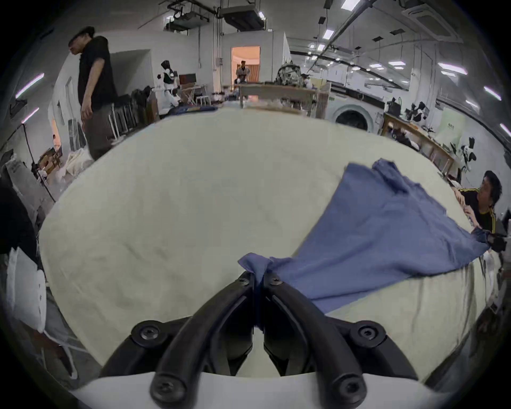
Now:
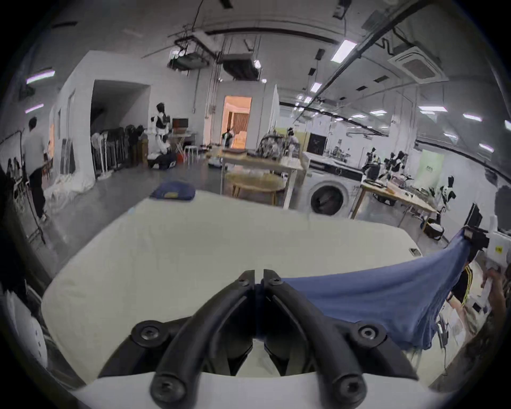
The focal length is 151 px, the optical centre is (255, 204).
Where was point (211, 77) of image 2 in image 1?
[213, 32]
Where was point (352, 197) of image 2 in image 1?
[376, 124]
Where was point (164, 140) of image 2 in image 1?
[174, 94]
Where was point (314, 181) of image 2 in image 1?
[337, 105]
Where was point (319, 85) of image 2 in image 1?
[332, 32]
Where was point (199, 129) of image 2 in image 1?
[208, 82]
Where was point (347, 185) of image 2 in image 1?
[371, 111]
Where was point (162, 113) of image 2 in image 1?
[168, 69]
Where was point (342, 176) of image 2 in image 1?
[365, 102]
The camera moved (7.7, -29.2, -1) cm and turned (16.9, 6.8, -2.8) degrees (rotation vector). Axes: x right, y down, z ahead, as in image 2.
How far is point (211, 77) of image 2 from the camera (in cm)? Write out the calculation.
Match in image 1: (213, 32)
Lens distortion: too large to triangulate
Depth by eye ≈ 427.9 cm
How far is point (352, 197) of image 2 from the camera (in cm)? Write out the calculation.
Match in image 1: (376, 124)
Lens distortion: too large to triangulate
Depth by eye ≈ 134.6 cm
